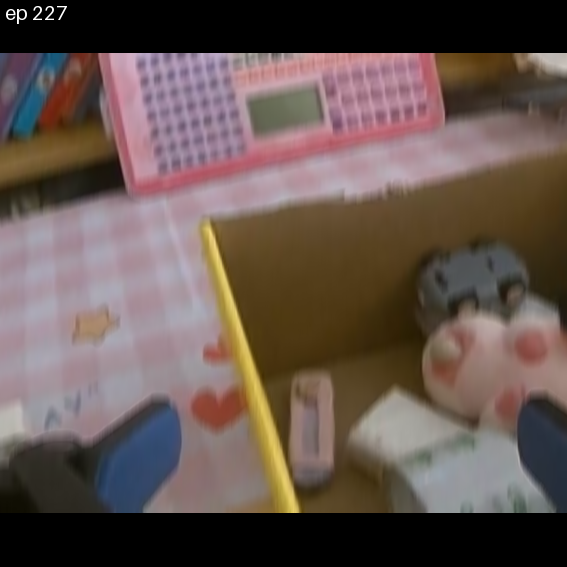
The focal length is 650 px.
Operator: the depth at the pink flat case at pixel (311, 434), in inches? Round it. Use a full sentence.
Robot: The depth of the pink flat case at pixel (311, 434) is 13 inches.
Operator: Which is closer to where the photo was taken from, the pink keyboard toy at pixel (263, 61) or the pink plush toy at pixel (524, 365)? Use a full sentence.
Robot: Of the pink plush toy at pixel (524, 365) and the pink keyboard toy at pixel (263, 61), the one nearer the lens is the pink plush toy.
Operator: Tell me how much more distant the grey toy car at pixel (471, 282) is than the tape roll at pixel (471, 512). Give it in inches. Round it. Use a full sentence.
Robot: In this image, the grey toy car at pixel (471, 282) is behind the tape roll at pixel (471, 512) by roughly 5 inches.
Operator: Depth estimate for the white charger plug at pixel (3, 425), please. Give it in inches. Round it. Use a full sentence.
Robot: From the lens, the white charger plug at pixel (3, 425) is about 14 inches away.
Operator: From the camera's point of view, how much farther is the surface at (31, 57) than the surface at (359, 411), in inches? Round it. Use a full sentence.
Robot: The additional distance from the camera to the surface at (31, 57), beyond the surface at (359, 411), is 9 inches.
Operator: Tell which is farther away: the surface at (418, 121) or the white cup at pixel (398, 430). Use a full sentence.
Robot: Depth comparison of the surface at (418, 121) and the white cup at pixel (398, 430): the farther is the surface at (418, 121).
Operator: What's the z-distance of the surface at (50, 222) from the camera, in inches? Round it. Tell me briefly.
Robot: The depth of the surface at (50, 222) is 22 inches.
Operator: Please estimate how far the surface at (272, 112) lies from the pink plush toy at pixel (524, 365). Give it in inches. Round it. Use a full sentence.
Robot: Measured in 3D, the distance from the surface at (272, 112) to the pink plush toy at pixel (524, 365) is 15 inches.
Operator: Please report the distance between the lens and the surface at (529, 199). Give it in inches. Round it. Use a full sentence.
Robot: In this image, the depth of the surface at (529, 199) is roughly 14 inches.
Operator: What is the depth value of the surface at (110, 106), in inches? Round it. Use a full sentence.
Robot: Measured from the camera, the surface at (110, 106) is 22 inches away.
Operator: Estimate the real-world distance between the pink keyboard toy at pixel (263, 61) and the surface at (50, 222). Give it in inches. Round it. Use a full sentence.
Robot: The Euclidean distance from the pink keyboard toy at pixel (263, 61) to the surface at (50, 222) measures 10 inches.
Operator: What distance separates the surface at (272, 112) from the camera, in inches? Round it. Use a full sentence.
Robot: From the viewpoint of this photo, the surface at (272, 112) is 23 inches away.
